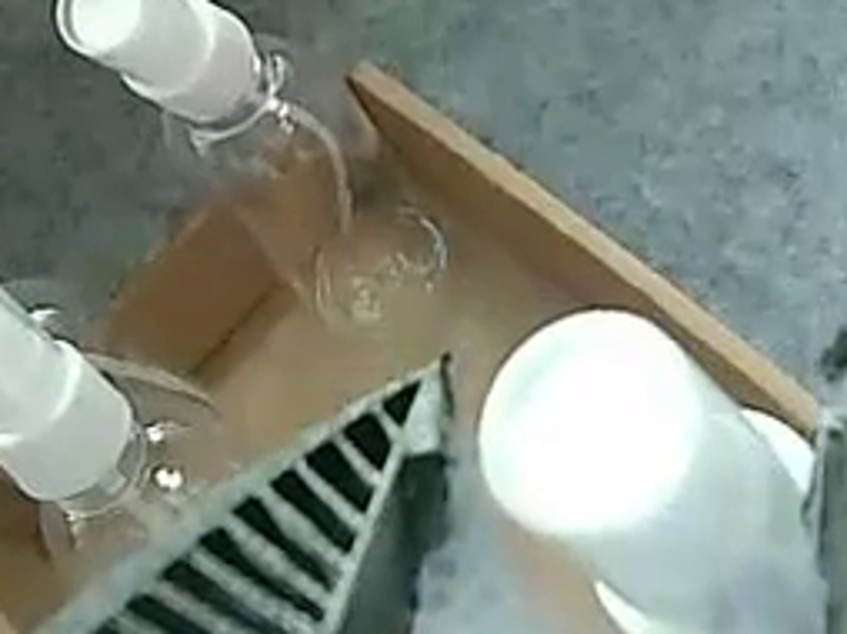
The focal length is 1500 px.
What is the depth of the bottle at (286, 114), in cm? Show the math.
Real span ≈ 3.5 cm
Edges: (212, 183), (333, 72)
Span in pixels = sqrt((333 - 212)^2 + (183 - 72)^2) = 164 px
Depth = focal length * real span / span in pixels = 1500 * 3.5 / 164 = 32.0 cm
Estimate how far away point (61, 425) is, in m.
0.253
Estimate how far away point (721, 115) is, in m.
0.383
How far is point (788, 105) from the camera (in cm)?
37.9
